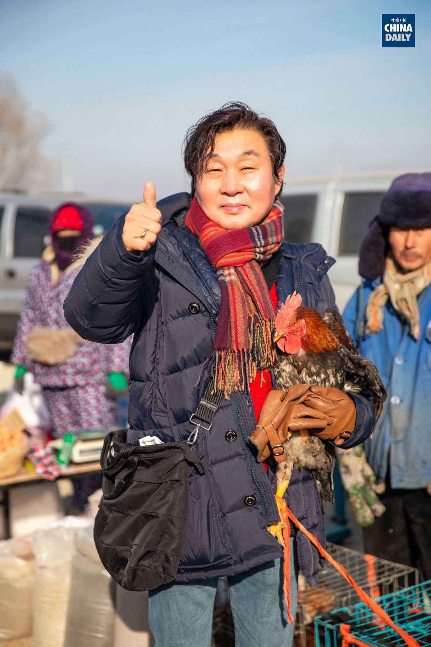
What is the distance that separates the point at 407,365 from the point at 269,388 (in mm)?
1149

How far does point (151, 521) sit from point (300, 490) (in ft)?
1.66

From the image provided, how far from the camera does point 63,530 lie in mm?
3068

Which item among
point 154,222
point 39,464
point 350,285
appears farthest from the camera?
point 350,285

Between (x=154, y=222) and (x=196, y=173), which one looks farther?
(x=196, y=173)

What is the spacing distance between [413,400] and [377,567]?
94 cm

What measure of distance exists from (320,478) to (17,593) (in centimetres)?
177

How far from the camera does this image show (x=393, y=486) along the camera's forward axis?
2.82 metres

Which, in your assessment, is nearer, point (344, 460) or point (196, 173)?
point (196, 173)

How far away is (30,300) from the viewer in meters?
4.31

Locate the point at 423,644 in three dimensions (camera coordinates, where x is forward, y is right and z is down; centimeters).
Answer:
(224, 79, 122)

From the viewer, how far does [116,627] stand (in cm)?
254

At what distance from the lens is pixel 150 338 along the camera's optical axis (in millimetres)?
1810

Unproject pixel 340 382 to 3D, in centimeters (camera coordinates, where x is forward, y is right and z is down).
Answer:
(203, 43, 20)

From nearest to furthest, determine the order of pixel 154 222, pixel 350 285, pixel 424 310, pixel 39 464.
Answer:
1. pixel 154 222
2. pixel 424 310
3. pixel 39 464
4. pixel 350 285

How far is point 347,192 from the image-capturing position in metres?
6.07

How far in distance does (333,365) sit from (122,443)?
2.46 feet

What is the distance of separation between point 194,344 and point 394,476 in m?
1.54

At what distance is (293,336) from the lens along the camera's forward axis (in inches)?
74.5

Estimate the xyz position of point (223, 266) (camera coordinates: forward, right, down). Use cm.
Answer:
(187, 3, -18)

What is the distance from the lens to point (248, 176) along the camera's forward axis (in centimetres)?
192

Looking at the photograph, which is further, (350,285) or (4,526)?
(350,285)

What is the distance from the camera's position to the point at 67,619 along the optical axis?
2.74 m
